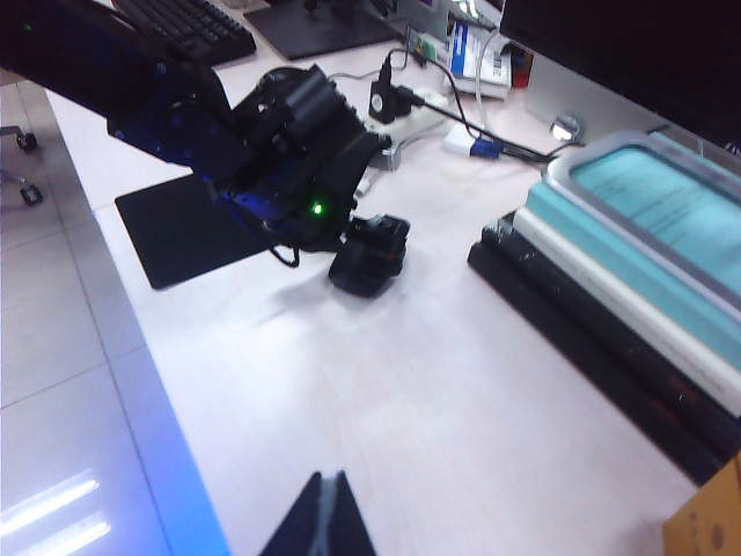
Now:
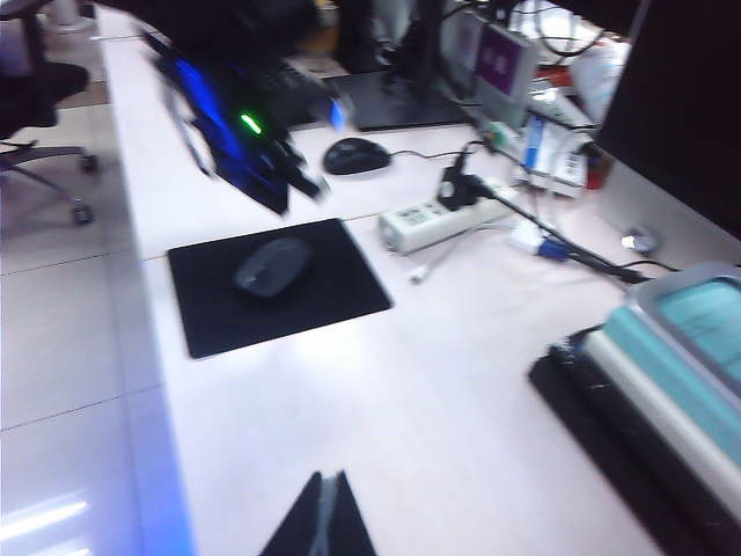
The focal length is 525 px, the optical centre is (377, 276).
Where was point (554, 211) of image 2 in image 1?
[485, 113]
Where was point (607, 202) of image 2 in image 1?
[533, 97]
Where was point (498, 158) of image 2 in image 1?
[428, 69]
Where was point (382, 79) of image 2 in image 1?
[306, 6]
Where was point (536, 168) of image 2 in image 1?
[464, 73]
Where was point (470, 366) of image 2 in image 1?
[416, 261]
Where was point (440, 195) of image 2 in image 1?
[371, 109]
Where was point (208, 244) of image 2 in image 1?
[153, 189]
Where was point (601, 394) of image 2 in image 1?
[529, 263]
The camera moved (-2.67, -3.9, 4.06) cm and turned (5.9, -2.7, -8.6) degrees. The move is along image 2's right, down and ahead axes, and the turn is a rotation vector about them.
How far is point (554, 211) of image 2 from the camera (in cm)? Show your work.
Same point in image 1: (485, 113)
Lens distortion: small
Without the rotation = (485, 113) rotated by (-5.9, 2.7, 8.6) degrees = (527, 188)
Parallax in x = 527 − 554 = -27 px
Pixels from centre = 527 − 377 = 150 px
Depth = (focal length × move right − pixels from centre × move ahead) ÷ parallax = (525 × (-2.67) − 150 × 4.06) ÷ (-27) = (-1401.75 − 609) ÷ (-27) = -2010.75 ÷ (-27) = 74.5 cm
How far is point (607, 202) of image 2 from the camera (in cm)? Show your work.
Same point in image 1: (533, 97)
Lens distortion: small
Without the rotation = (533, 97) rotated by (-5.9, 2.7, 8.6) degrees = (577, 180)
Parallax in x = 577 − 607 = -30 px
Pixels from centre = 577 − 377 = 200 px
Depth = (focal length × move right − pixels from centre × move ahead) ÷ parallax = (525 × (-2.67) − 200 × 4.06) ÷ (-30) = (-1401.75 − 812) ÷ (-30) = -2213.75 ÷ (-30) = 73.8 cm
